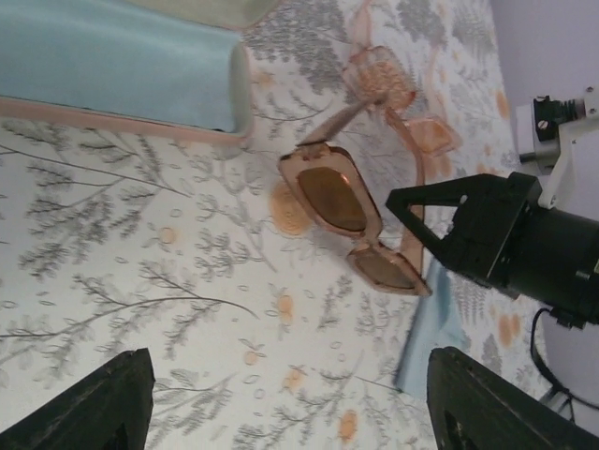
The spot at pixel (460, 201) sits 26.7 cm from the camera.
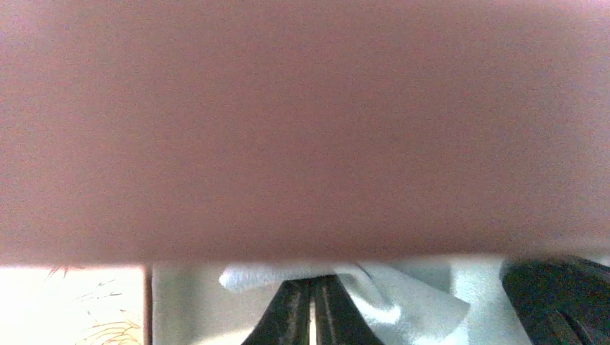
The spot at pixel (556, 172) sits 10.3 cm from the camera.
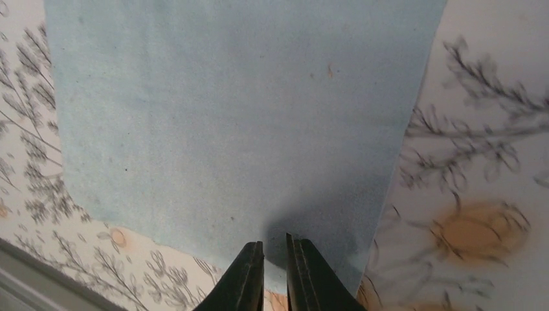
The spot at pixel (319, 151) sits 8.4 cm from the camera.
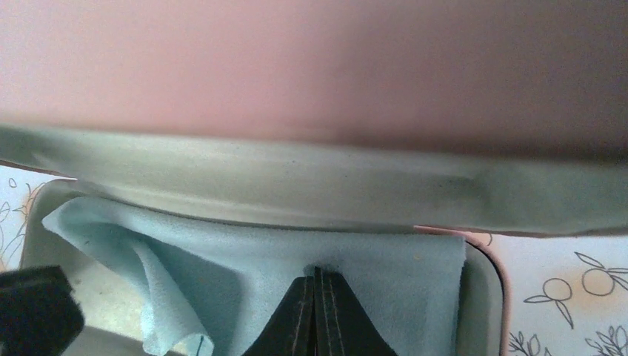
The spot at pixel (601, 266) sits 7.9 cm from the camera.
